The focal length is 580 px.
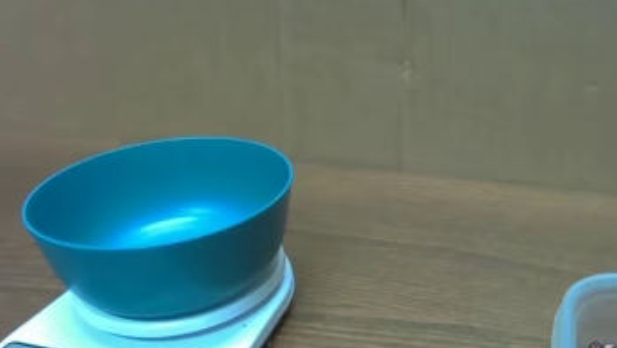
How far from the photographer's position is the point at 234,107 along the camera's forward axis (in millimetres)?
716

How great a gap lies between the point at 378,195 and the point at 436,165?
0.278 ft

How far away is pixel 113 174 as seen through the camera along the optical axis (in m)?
0.453

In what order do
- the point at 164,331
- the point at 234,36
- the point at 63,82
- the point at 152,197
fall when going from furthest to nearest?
the point at 63,82
the point at 234,36
the point at 152,197
the point at 164,331

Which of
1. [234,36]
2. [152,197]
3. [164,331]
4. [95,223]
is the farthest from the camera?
[234,36]

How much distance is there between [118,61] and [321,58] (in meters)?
0.274

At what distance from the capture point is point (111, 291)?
0.347 m

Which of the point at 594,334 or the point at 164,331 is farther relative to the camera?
the point at 164,331

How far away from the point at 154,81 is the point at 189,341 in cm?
45.3

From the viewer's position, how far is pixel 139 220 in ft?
1.521

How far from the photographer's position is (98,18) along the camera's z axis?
747 millimetres

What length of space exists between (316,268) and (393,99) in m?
0.236

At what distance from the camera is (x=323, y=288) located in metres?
0.453

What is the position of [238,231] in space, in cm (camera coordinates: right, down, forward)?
(-3.9, 3.3, 34.4)

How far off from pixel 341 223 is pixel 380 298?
0.410 ft

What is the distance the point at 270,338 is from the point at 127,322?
93mm

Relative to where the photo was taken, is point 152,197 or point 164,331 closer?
point 164,331

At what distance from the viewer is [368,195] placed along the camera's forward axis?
60.2 cm

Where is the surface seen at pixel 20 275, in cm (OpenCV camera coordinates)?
(-22.9, 8.2, 50.1)

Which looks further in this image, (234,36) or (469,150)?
(234,36)

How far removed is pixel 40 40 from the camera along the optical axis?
79.7cm

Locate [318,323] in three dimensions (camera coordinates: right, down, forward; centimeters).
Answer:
(0.8, 10.6, 41.1)

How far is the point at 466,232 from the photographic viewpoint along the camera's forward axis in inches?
20.21
